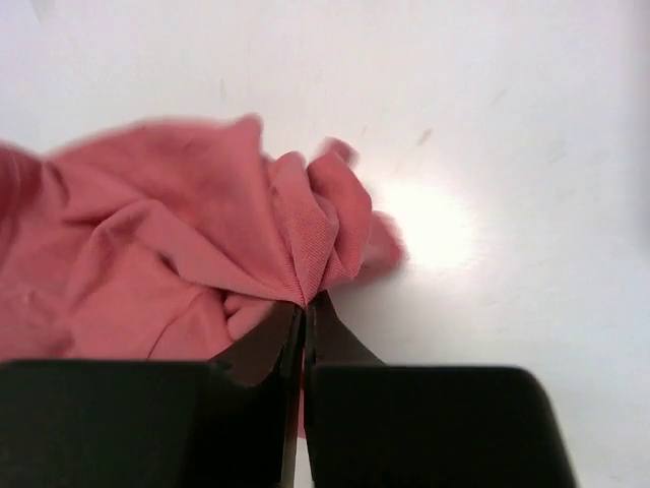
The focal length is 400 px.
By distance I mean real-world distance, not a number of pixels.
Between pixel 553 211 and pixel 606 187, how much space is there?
4.5cm

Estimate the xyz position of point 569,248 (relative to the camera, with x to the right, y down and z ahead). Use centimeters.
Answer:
(19.4, -0.1, 31.3)

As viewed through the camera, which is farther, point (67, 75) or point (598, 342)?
point (67, 75)

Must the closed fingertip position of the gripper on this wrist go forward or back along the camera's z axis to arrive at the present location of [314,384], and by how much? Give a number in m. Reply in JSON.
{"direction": "back", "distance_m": 0.116}

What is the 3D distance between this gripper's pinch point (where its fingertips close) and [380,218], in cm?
20.3

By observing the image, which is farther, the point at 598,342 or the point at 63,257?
the point at 598,342

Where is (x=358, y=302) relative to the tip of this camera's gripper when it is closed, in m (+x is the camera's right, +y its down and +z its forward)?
(0.034, 0.028, 0.188)

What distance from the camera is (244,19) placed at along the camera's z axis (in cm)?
38.2

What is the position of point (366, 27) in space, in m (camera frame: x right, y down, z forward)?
(0.037, -0.203, 0.360)

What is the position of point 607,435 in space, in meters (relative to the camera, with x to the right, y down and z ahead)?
(0.213, 0.140, 0.296)

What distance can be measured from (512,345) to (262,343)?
28.3cm

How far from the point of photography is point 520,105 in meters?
0.330

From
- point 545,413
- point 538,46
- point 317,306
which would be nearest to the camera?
point 545,413

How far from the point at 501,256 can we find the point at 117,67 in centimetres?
41.2

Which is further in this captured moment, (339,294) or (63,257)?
(339,294)

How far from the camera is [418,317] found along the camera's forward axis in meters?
0.328

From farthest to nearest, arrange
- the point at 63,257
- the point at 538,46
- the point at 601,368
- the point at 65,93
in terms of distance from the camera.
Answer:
the point at 65,93, the point at 538,46, the point at 601,368, the point at 63,257

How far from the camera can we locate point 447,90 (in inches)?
13.47

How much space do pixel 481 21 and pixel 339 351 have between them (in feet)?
1.197

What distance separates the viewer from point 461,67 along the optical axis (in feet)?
1.122

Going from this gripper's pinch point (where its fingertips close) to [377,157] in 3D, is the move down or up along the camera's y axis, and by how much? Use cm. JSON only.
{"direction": "up", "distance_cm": 9.8}

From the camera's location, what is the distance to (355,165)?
13.75 inches

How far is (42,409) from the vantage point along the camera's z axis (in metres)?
0.031

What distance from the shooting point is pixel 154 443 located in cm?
3.0

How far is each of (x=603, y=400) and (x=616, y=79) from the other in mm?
254

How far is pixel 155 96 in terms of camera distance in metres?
0.391

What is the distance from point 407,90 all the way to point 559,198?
0.155 metres
